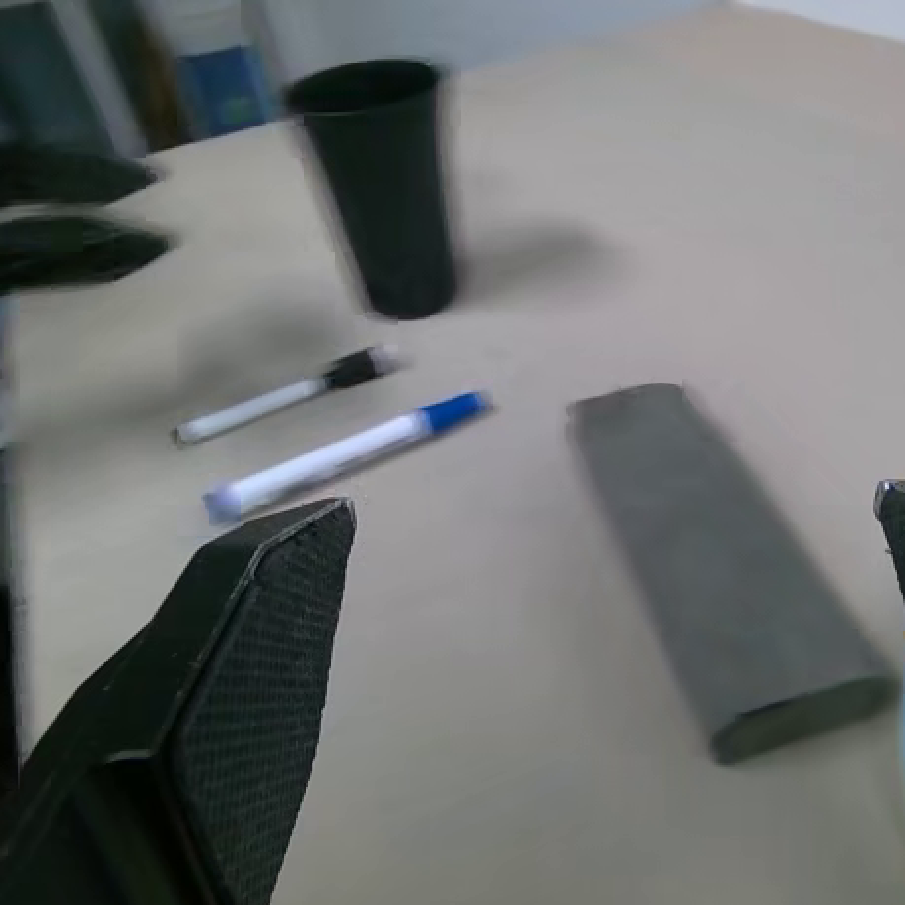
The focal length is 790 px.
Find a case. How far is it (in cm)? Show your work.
Location: (714, 562)
Opposite edges: (642, 597), (789, 529)
Span in pixels = sqrt((789 - 642)^2 + (597 - 529)^2) = 162 px
True span ≈ 5.6 cm
Depth = focal length * true span / span in pixels = 790 * 5.6 / 162 = 27.3 cm
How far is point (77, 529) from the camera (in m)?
0.345
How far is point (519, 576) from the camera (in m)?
0.291
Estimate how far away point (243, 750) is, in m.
0.068
